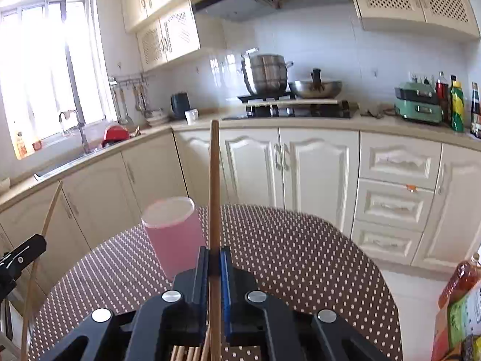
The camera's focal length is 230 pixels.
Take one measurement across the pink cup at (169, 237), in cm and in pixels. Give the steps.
Actual size ≈ 7.9 cm
Edges: (151, 246), (201, 224)
Size in the image = √((201 − 151)² + (246 − 224)²) = 55 px
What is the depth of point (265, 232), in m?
0.409
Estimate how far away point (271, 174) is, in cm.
122.7
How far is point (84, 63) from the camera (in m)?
1.507
